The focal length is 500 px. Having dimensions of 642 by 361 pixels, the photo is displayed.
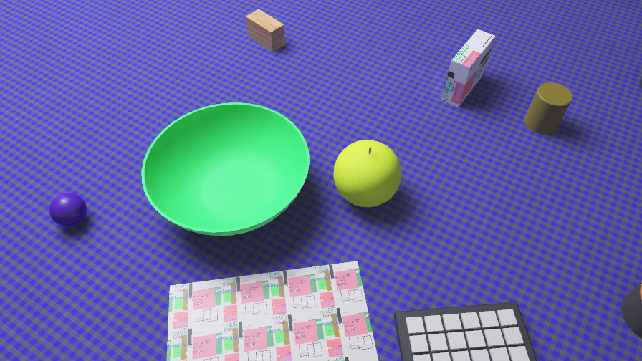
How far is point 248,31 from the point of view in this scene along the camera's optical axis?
0.804 m

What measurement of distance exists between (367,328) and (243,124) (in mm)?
301

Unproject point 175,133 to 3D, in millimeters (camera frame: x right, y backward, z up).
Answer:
(-181, -620, 59)

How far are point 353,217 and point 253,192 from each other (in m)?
0.129

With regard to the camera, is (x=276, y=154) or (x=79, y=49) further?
(x=79, y=49)

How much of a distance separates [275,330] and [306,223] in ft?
0.439

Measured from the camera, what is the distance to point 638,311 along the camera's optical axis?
497 mm

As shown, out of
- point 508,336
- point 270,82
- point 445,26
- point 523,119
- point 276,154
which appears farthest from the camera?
point 445,26

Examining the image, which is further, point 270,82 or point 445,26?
point 445,26

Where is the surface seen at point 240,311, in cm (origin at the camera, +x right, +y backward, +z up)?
(-8.6, -52.7, -14.0)

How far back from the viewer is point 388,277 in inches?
21.69

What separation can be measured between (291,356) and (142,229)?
0.236 m

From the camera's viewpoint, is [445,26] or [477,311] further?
[445,26]

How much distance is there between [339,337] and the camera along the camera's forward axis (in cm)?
51.0

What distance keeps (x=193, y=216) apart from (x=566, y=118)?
525mm

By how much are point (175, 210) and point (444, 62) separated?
1.526ft

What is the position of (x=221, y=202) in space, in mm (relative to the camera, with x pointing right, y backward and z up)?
(-123, -608, -27)

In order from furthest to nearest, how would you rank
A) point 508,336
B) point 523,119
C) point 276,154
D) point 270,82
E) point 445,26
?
point 445,26 → point 270,82 → point 523,119 → point 276,154 → point 508,336

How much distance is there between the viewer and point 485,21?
0.834 m

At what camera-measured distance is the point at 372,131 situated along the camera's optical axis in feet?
2.244

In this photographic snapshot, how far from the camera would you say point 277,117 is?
0.625m

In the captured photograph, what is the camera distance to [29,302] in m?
0.534

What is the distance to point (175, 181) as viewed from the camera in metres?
0.609
